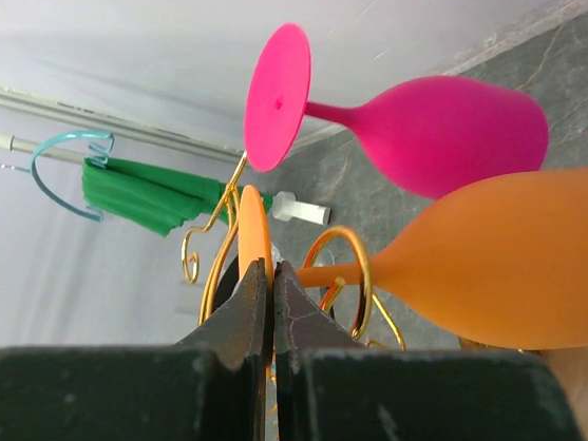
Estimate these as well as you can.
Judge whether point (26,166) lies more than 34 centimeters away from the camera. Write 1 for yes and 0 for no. 1
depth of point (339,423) 3.1 centimeters
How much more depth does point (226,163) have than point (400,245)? 85.3 centimeters
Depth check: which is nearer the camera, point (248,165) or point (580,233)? point (580,233)
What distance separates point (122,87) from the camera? 70.0 centimeters
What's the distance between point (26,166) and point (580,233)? 81.1 centimeters
